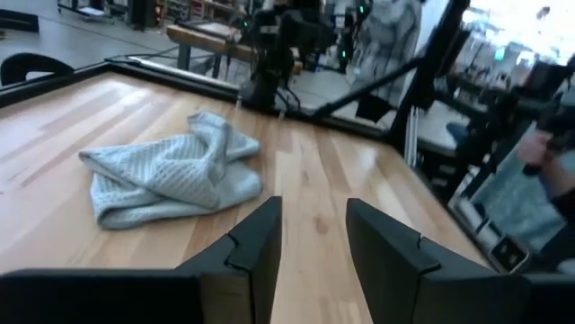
Query: The surface at (145, 85): how much farther than the surface at (288, 149)? Report lengths in inches. Format: JSON
Result: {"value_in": 4.1}
Query: How much more remote from the camera is the surface at (402, 99) than the surface at (115, 157)? Report lengths in inches. Format: JSON
Result: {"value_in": 19.1}
Query: Looking at this photo, what's the depth of the surface at (63, 156)? Report lengths in inches. Format: JSON
Result: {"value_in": 15.4}
Query: What's the as-the-crow-flies distance from the surface at (145, 85) to the surface at (115, 157)? Report lengths in inches. Format: JSON
Result: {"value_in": 17.1}
Query: What distance separates the surface at (186, 194) from the camera? Report lengths in inches. Format: JSON
Result: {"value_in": 14.2}
